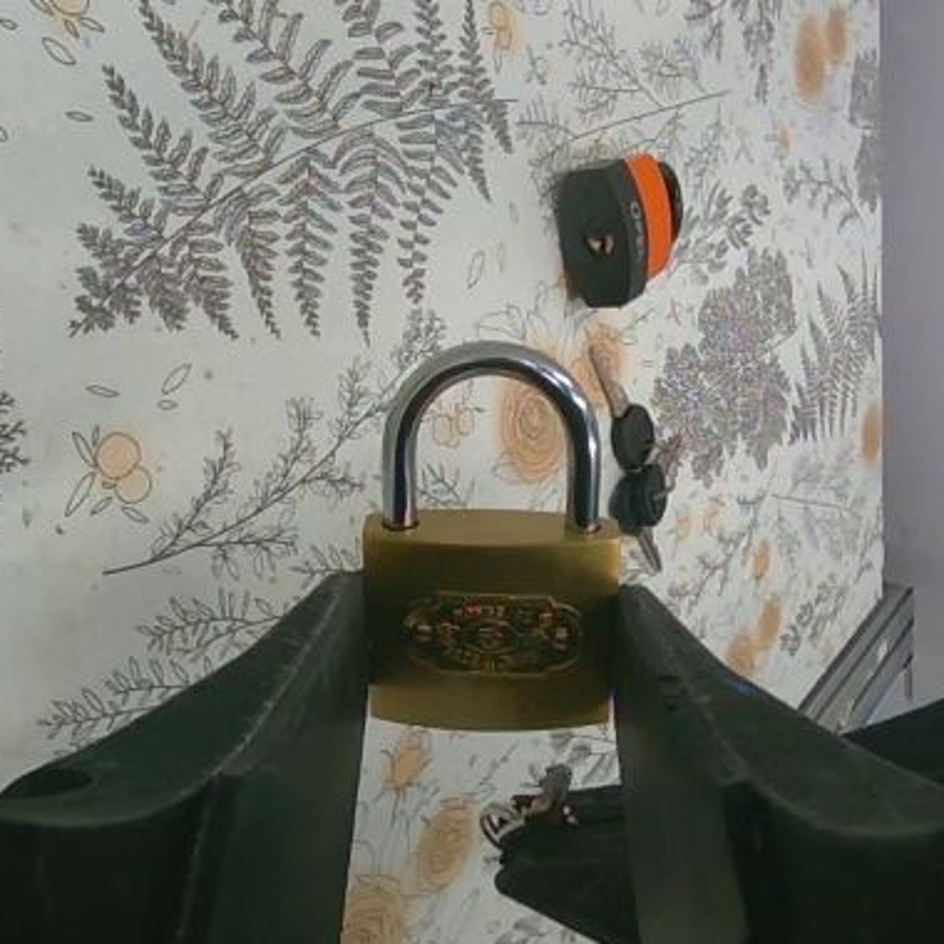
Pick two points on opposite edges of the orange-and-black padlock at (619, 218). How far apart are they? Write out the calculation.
Real size ≈ 4.5 cm
Opposite edges: (610, 159), (633, 299)
Size in the image = √((633 - 610)² + (299 - 159)²) = 142 px
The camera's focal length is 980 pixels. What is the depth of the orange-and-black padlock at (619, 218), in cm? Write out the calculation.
Depth = focal length × real size / size in the image = 980 × 4.5 / 142 = 31.1 cm
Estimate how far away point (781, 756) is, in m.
0.08
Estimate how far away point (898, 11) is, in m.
0.57
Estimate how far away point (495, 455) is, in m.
0.31
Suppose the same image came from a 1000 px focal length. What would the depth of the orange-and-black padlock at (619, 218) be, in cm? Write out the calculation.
Depth = focal length × real size / size in the image = 1000 × 4.5 / 142 = 31.7 cm
